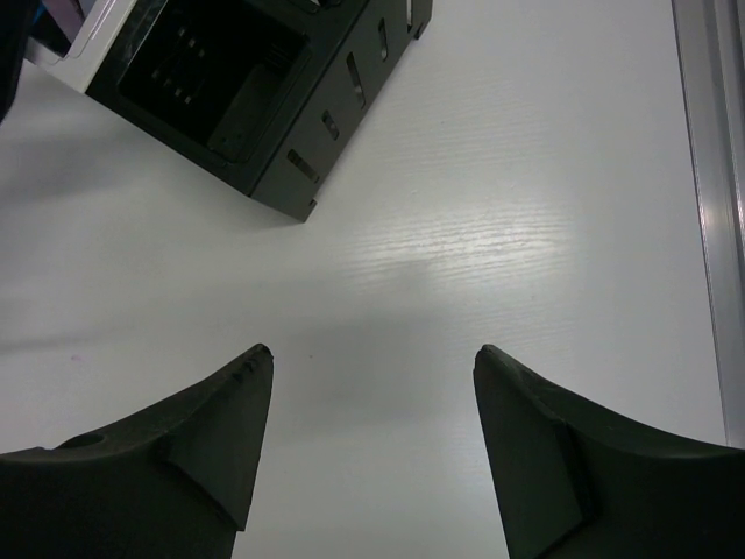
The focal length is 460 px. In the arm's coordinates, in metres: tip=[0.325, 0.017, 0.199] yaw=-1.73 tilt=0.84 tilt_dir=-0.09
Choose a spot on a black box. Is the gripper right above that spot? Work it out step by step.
Black box: at (304, 163)
Where the gripper would land: (395, 311)
Gap right in the picture ≈ -0.052 m
Gap up in the picture ≈ 0.096 m
Picture right, in the arm's axes = (cos(yaw), sin(yaw)) = (cos(-1.73), sin(-1.73)) = (-0.159, -0.987)
Picture up, in the arm's axes = (-sin(yaw), cos(yaw)) = (0.987, -0.159)
Move = gap right × picture right + gap up × picture up = -0.052 × (-0.159, -0.987) + 0.096 × (0.987, -0.159) = (0.103, 0.036) m
Goal = tip + move = (0.325, 0.017) + (0.103, 0.036) = (0.428, 0.053) m
Distance to move = √(0.103² + 0.036²) = 0.109 m
Lined up (within 0.02 m)? 0.109 ≥ 0.02, so no
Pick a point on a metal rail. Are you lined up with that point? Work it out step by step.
Metal rail: at (710, 175)
Where the gripper would land: (395, 311)
Gap right in the picture ≈ 0.245 m
Gap up in the picture ≈ 0.104 m
Picture right, in the arm's axes = (cos(yaw), sin(yaw)) = (cos(-1.73), sin(-1.73)) = (-0.159, -0.987)
Picture up, in the arm's axes = (-sin(yaw), cos(yaw)) = (0.987, -0.159)
Move = gap right × picture right + gap up × picture up = 0.245 × (-0.159, -0.987) + 0.104 × (0.987, -0.159) = (0.064, -0.258) m
Goal = tip + move = (0.325, 0.017) + (0.064, -0.258) = (0.389, -0.241) m
Distance to move = √(0.064² + (-0.258)²) = 0.266 m
Lined up (within 0.02 m)? 0.266 ≥ 0.02, so no
